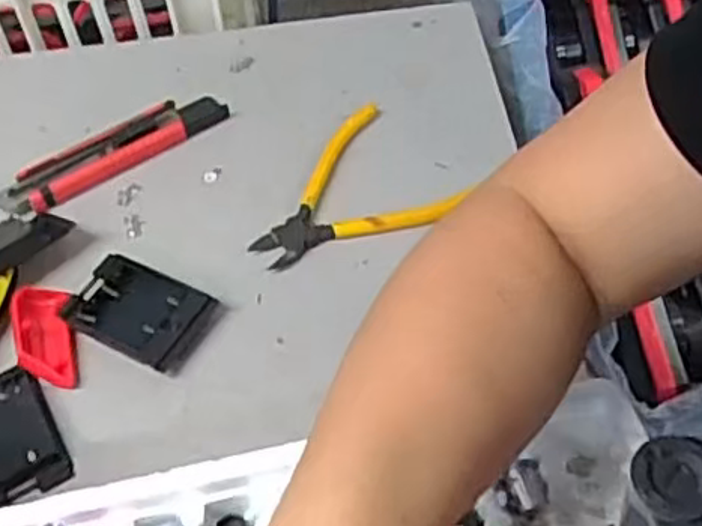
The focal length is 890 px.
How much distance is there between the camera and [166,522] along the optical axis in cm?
41.5

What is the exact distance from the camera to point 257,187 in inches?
23.75

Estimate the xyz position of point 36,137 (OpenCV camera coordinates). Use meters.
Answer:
(-0.234, -0.093, 0.651)

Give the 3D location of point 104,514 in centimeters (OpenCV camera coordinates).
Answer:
(-11.1, 11.2, 41.0)

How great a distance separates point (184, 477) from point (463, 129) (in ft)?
1.051

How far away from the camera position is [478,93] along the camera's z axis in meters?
0.647

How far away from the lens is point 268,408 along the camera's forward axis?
1.586 ft

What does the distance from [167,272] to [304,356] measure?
105mm

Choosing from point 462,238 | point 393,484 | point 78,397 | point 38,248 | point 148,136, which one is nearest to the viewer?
point 393,484

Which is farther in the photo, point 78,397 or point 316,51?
point 316,51

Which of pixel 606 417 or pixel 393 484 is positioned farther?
pixel 606 417

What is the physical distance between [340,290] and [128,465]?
0.154 metres

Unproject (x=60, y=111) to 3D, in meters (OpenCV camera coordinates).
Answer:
(-0.222, -0.115, 0.667)

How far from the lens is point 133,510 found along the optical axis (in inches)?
16.28

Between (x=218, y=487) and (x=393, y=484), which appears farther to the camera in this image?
(x=218, y=487)

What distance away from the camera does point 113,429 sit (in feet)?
1.574

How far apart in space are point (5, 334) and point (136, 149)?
0.527ft

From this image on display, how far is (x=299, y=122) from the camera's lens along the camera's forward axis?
2.119ft

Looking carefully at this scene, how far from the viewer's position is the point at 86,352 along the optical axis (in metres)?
0.513

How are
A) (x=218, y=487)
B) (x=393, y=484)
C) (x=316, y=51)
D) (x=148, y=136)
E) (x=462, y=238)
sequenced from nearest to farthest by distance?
(x=393, y=484) < (x=462, y=238) < (x=218, y=487) < (x=148, y=136) < (x=316, y=51)

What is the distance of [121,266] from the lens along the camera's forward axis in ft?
1.781

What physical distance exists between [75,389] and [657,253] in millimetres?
319

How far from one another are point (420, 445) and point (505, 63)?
1.571 ft
